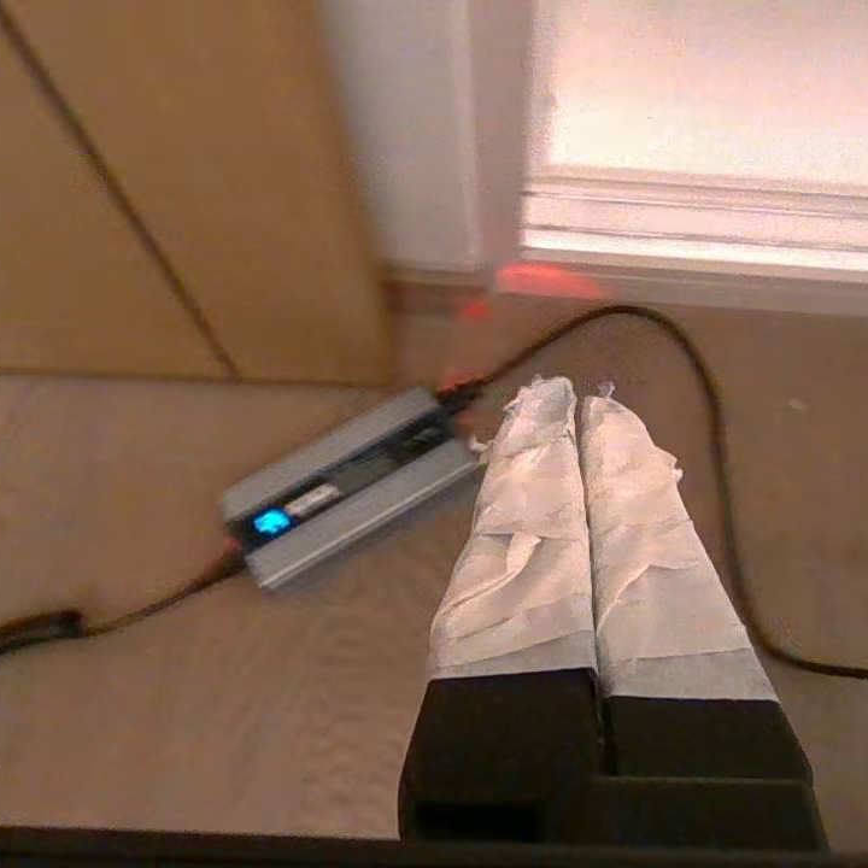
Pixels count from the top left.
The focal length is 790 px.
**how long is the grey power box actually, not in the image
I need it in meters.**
0.214

